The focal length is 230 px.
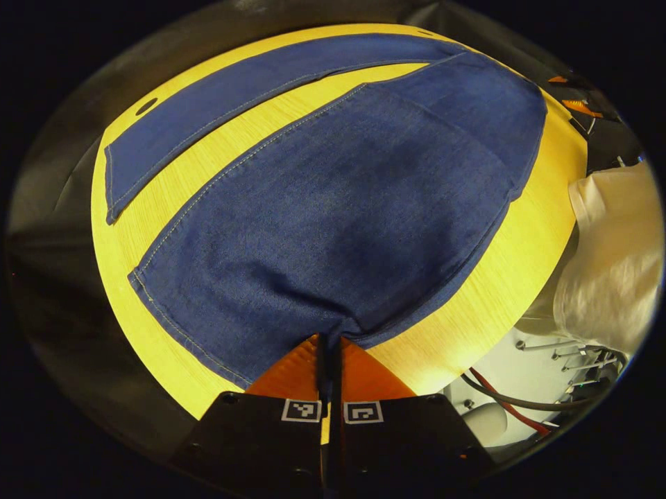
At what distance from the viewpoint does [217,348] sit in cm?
13.9

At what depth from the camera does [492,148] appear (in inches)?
6.09

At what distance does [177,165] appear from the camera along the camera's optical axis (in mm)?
178

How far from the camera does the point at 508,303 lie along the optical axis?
140mm

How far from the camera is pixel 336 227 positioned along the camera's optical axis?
152mm

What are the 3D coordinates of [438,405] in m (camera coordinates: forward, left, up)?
(0.056, -0.040, -0.066)

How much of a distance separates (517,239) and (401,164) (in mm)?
129

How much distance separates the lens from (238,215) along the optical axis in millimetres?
157

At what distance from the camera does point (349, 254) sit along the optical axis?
149 millimetres

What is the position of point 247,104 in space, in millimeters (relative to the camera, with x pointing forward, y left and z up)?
(184, 96, 186)

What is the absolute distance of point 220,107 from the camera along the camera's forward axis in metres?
0.184

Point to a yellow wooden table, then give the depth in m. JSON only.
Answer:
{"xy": [487, 305], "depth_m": 0.141}

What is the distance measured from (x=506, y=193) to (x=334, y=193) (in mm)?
155

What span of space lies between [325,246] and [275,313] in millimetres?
62

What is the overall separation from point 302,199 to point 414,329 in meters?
0.133
